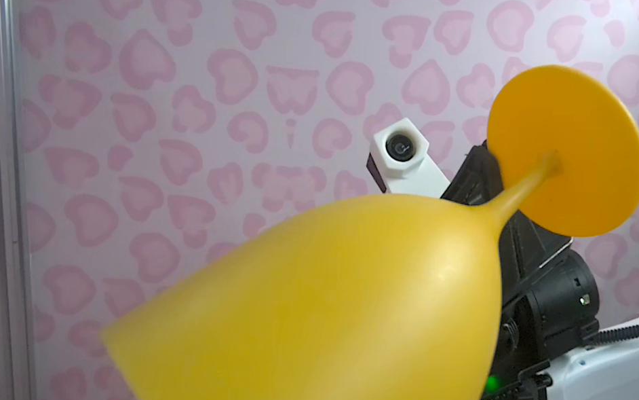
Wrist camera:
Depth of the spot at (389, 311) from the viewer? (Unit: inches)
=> Depth: 4 inches.
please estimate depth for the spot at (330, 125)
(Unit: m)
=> Its depth is about 0.69 meters.
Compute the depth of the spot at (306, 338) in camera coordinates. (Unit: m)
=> Estimated at 0.09 meters.
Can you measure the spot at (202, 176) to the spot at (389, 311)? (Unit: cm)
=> I'd say 66 centimeters.
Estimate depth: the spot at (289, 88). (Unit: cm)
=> The depth is 69 centimeters.
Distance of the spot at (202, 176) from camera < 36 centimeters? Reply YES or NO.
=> NO
